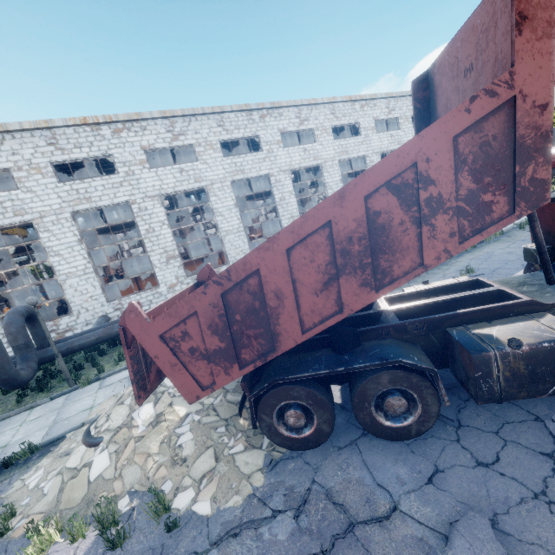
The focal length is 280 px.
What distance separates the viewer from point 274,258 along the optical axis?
3705 mm

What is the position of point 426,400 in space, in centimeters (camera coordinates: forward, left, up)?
(409, -219, -181)

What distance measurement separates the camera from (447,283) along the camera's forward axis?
6160 mm

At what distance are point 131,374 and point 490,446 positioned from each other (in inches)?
217

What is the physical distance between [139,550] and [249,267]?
4.13 meters

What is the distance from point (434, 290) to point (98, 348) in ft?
47.9

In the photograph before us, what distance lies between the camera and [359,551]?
3166 millimetres

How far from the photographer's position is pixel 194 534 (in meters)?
3.83

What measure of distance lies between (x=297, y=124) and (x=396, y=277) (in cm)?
1959

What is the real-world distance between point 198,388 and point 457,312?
168 inches

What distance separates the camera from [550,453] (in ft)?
11.9

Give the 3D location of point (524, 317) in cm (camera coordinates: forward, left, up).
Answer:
(409, -364, -59)

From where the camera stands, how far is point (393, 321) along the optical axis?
15.2 feet

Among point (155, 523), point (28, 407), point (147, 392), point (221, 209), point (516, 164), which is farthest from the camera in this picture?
point (221, 209)

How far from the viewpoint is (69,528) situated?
4055 mm

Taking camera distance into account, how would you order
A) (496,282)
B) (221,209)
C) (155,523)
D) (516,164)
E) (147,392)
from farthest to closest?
(221,209), (496,282), (147,392), (155,523), (516,164)

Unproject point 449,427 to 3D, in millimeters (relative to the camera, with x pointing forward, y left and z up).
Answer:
(4387, -2721, -2378)

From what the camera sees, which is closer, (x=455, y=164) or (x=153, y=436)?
(x=455, y=164)

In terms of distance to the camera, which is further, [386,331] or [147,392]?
[147,392]

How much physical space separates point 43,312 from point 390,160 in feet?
102

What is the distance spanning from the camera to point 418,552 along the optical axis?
9.89ft

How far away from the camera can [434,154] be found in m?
3.15

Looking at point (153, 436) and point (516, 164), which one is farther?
point (153, 436)
